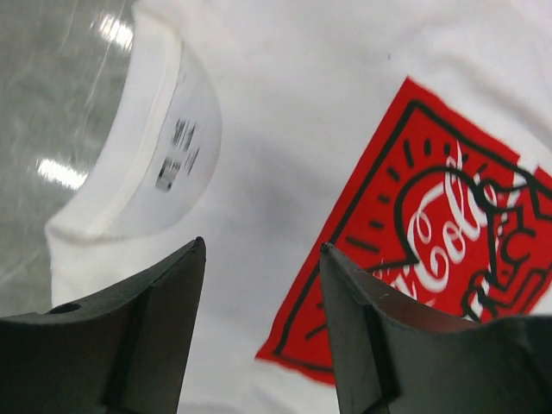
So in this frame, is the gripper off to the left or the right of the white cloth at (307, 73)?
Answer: Left
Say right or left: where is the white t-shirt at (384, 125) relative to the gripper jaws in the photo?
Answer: Right
